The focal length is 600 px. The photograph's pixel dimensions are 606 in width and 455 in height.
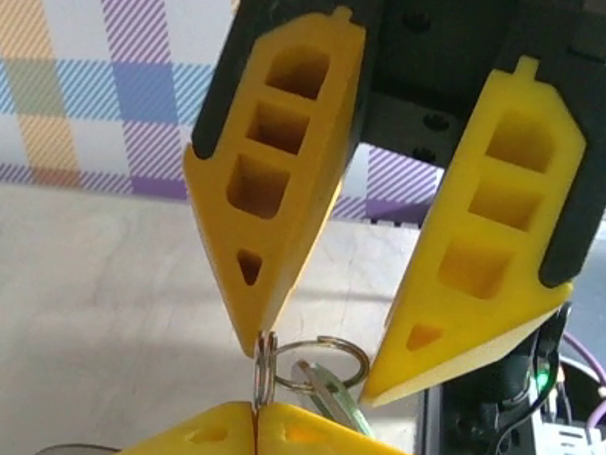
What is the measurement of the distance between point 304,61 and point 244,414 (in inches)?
2.75

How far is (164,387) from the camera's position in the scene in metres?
0.531

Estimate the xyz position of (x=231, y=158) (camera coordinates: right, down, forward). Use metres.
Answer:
(-0.014, -0.013, 0.115)

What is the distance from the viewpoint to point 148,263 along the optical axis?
683 millimetres

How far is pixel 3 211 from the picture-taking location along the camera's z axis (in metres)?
0.775

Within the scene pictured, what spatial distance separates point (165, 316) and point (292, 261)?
1.691ft

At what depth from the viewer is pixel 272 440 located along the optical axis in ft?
0.255

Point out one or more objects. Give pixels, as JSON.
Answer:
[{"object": "keyring", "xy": [264, 368]}, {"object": "key", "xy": [339, 397]}]

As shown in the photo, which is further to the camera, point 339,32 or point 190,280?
point 190,280

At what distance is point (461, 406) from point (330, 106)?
437 mm

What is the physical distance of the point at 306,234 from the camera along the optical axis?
0.402 ft

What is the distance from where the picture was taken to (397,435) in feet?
1.624

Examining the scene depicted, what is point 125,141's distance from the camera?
85.4 centimetres

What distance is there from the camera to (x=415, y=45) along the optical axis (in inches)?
5.49

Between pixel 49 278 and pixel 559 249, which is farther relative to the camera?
pixel 49 278

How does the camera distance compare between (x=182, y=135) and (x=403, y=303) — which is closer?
(x=403, y=303)

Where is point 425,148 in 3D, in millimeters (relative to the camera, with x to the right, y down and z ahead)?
(33, -21, 165)
